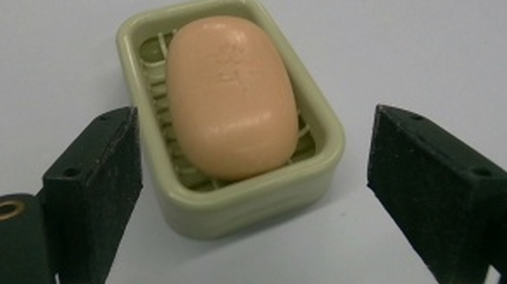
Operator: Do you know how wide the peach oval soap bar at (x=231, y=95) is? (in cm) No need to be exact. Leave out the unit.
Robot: 6
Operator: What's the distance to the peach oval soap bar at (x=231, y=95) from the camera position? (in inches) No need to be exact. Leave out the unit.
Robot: 6
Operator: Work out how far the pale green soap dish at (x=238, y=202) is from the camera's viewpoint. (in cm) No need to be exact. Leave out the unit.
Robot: 15
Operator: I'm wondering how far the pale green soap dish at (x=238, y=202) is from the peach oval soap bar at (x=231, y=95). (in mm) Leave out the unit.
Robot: 44
